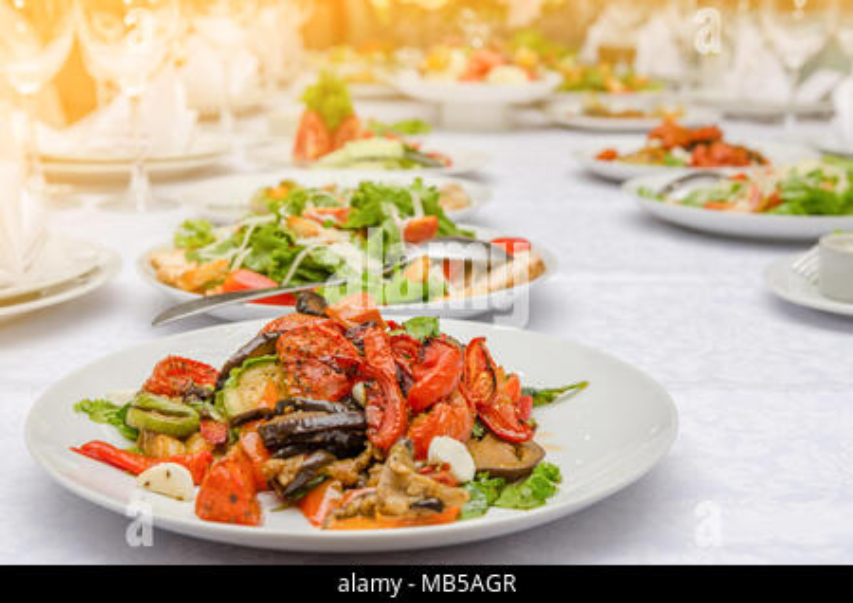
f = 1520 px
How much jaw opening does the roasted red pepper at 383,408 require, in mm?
~17 millimeters.
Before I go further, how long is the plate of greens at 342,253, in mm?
~257 millimeters.
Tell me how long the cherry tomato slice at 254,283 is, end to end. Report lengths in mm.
~43 millimeters.
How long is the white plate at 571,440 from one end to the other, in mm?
~297 millimeters.
